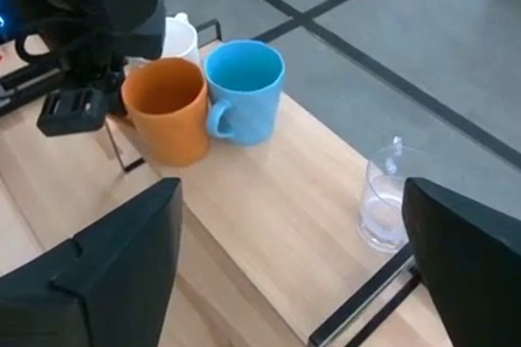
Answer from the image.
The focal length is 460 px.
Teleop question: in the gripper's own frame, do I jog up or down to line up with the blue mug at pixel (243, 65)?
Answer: down
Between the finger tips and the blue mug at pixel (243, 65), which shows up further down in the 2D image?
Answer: the finger tips
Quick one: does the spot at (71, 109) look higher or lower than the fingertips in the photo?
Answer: higher
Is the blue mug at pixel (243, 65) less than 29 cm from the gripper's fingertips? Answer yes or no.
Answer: no
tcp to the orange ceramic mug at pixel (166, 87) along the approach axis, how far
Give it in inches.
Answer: 16.0 in
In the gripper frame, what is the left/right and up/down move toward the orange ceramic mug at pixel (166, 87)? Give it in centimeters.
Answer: 11.9 cm to the left, then 9.5 cm down
